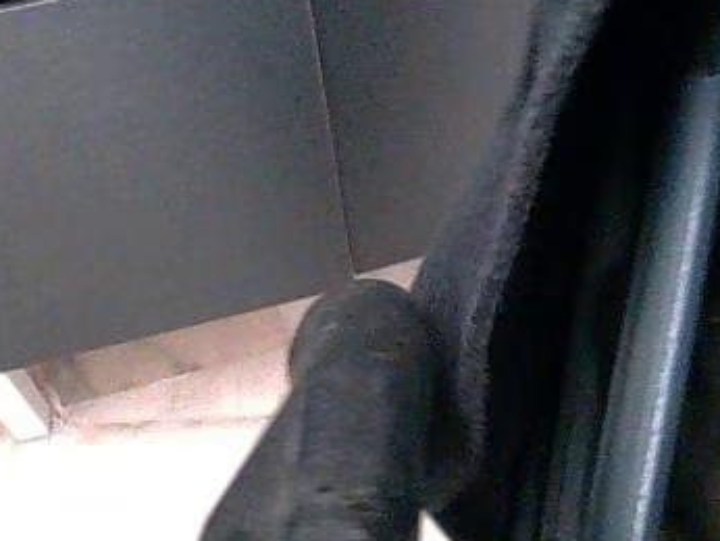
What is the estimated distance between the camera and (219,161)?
1.995 feet

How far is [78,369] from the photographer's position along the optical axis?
3.319 ft

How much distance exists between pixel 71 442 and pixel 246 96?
54.5 cm

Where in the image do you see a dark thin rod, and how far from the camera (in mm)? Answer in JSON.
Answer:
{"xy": [644, 473], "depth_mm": 62}

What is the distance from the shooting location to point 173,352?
101.2 centimetres

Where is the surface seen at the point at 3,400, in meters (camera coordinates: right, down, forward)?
(-0.387, 0.142, 0.911)

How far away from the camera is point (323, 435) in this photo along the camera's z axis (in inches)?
2.55

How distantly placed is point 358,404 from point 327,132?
0.55 meters

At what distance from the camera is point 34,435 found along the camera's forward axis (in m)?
0.95

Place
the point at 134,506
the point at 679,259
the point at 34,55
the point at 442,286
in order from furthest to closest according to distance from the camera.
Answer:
the point at 134,506 > the point at 34,55 > the point at 442,286 > the point at 679,259

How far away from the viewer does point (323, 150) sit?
0.62 meters

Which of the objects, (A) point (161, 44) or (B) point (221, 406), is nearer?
(A) point (161, 44)

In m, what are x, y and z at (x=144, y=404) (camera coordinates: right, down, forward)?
(-0.249, 0.156, 0.966)

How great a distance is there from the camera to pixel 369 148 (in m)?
0.63

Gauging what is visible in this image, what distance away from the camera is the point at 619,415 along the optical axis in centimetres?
6.4

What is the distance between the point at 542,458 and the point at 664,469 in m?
0.03

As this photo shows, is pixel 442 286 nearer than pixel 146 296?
Yes

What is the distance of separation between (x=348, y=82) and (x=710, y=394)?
0.53 metres
